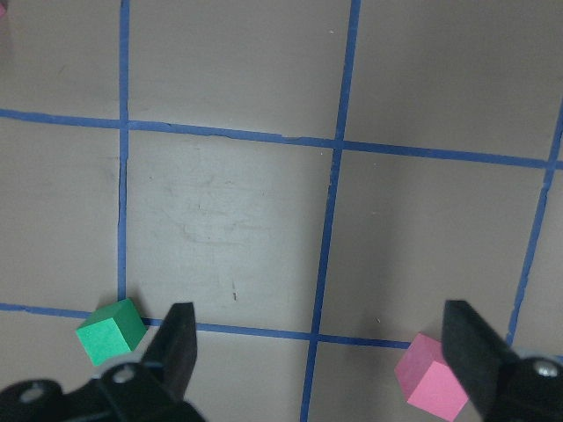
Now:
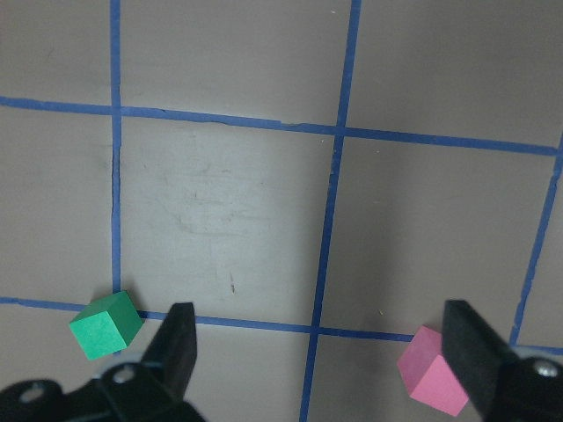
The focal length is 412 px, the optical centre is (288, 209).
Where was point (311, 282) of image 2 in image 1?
[311, 290]
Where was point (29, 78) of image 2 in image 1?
[40, 93]
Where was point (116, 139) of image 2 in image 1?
[123, 151]
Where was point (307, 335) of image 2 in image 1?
[307, 342]
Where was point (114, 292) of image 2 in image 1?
[119, 299]
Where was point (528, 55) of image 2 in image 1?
[517, 73]
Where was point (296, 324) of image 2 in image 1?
[295, 331]
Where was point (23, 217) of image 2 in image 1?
[32, 227]
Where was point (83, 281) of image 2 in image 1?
[89, 289]
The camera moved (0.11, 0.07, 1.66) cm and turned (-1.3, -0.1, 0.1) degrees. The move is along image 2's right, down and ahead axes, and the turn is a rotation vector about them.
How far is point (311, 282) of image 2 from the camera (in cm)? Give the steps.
Same point in image 1: (311, 290)
Lens distortion: small
Corrected for the turn = (311, 290) rotated by (1.3, 0.1, -0.1) degrees = (312, 280)
Disparity in y = 280 - 282 = -2 px, too small to triangulate
Depth by eye: about 48.0 cm
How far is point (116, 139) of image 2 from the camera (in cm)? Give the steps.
Same point in image 1: (123, 151)
Lens distortion: small
Corrected for the turn = (123, 151) rotated by (1.3, 0.1, -0.1) degrees = (123, 142)
Disparity in x = 123 - 116 = 7 px, too small to triangulate
Depth by eye: about 44.3 cm
